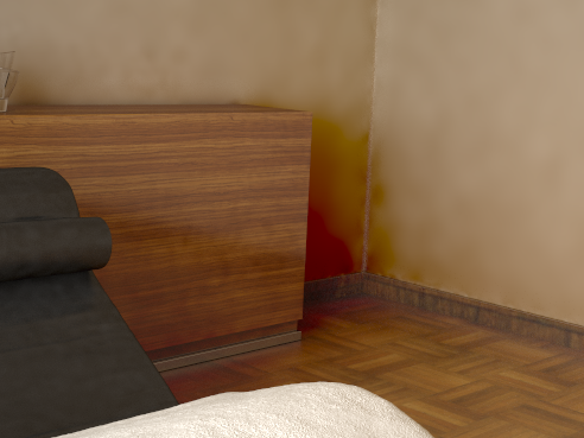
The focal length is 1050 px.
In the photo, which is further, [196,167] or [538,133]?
[538,133]

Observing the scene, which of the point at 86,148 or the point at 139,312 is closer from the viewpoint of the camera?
the point at 86,148

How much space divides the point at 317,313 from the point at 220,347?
749mm

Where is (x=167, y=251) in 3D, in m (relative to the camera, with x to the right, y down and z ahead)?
(-0.42, 0.10, 3.74)

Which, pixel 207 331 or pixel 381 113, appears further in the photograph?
pixel 381 113

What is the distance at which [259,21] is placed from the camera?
14.5ft

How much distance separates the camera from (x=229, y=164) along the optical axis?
3859mm

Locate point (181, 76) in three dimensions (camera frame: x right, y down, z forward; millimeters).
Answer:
(-440, -564, 4193)

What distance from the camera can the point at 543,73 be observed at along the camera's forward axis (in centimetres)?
420

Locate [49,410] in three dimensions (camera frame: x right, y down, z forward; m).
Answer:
(-0.50, 0.39, 2.35)

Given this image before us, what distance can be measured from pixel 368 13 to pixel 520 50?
2.82 feet

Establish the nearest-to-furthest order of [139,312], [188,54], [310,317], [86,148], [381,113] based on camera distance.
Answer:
[86,148] < [139,312] < [188,54] < [310,317] < [381,113]

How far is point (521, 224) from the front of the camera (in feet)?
14.3

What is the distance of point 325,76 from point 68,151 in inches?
62.9

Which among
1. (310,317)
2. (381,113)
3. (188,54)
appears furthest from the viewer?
(381,113)

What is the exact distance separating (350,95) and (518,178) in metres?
0.93

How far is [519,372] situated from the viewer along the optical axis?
3.89 metres

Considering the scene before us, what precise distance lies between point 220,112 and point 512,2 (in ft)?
4.47

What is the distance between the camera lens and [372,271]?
503 cm

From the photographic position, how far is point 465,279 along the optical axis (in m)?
4.60

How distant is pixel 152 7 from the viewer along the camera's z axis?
405cm

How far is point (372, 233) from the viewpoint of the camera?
197 inches

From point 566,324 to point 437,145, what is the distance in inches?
38.6
